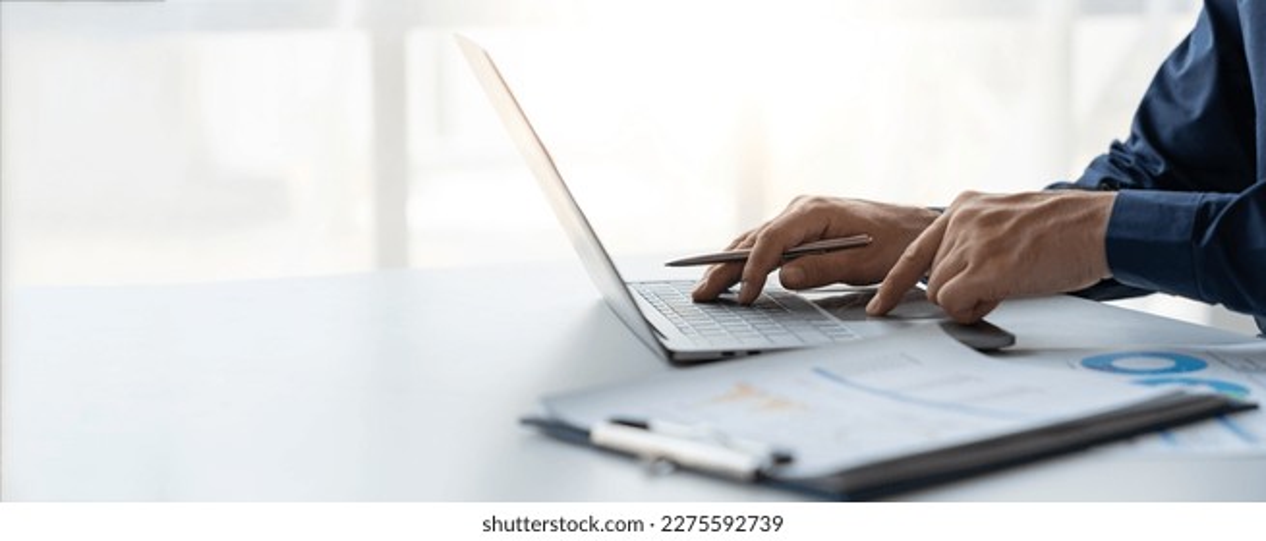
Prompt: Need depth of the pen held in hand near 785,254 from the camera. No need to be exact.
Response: Roughly 1.49 metres.

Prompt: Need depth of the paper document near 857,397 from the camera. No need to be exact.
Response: Roughly 1.12 metres.

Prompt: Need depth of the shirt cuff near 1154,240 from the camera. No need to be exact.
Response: Roughly 1.36 metres.

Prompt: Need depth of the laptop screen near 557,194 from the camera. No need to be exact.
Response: Roughly 1.40 metres.

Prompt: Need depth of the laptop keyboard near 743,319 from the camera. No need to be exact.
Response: Roughly 1.39 metres.

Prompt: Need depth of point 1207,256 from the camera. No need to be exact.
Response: Roughly 1.36 metres.

